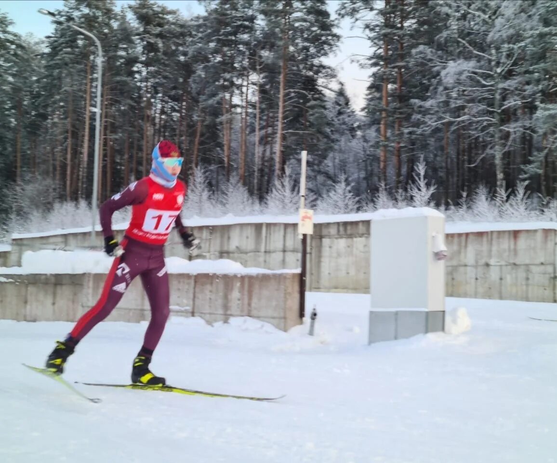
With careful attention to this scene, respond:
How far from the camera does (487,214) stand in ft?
67.4

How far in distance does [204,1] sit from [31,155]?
25526 mm

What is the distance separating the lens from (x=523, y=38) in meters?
25.5

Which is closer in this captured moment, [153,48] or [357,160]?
[153,48]

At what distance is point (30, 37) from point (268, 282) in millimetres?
55314

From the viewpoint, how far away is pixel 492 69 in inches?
1077

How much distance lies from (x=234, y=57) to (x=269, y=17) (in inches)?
185

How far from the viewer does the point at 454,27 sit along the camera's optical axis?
27.5 m

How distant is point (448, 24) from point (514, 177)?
10013mm

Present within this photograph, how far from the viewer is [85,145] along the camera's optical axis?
127 feet

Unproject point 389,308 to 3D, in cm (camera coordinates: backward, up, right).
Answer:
(-861, -118, 169)

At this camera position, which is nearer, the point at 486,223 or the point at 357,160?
the point at 486,223

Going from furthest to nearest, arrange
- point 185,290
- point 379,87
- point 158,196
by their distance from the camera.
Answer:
1. point 379,87
2. point 185,290
3. point 158,196

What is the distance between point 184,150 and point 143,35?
859 centimetres

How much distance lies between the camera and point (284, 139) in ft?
115

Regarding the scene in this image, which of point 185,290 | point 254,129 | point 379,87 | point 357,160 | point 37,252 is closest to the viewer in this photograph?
point 185,290

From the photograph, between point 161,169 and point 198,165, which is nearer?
point 161,169

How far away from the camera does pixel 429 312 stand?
8.20 metres

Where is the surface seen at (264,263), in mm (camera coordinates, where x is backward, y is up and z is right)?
(-21062, -1181, -514)

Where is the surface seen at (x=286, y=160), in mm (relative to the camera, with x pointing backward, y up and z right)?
(-35625, 4467, 503)

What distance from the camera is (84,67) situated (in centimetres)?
3978

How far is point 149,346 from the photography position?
5.31m

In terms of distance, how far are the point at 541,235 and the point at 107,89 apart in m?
32.8
